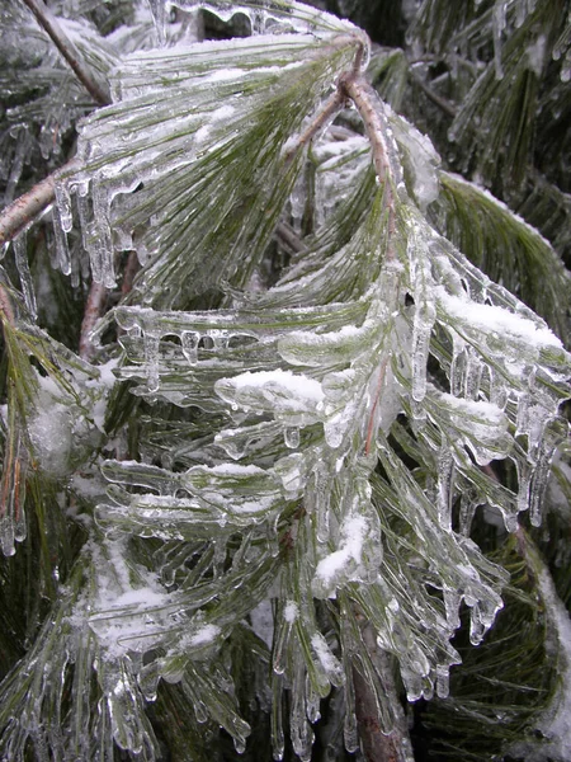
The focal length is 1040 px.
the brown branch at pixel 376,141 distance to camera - 38.2 centimeters
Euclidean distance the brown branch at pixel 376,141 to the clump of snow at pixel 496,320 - 10.2 centimeters
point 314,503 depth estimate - 31.8 centimeters
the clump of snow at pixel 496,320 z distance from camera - 31.5 centimeters
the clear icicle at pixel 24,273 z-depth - 41.4 centimeters
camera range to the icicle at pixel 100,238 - 36.4 centimeters
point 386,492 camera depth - 33.0 centimeters
